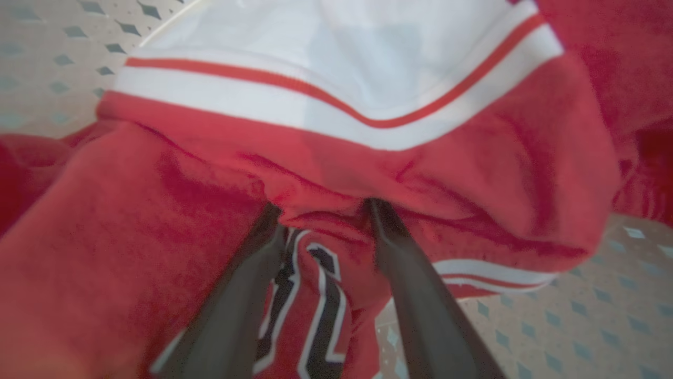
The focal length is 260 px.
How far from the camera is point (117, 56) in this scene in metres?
0.11

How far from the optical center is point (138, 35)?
0.346ft

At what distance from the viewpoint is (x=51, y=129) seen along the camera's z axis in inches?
3.70

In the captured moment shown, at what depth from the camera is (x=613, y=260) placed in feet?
0.37

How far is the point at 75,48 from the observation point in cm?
9.1

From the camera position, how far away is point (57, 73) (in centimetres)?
8.9

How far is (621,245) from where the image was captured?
11.3 cm
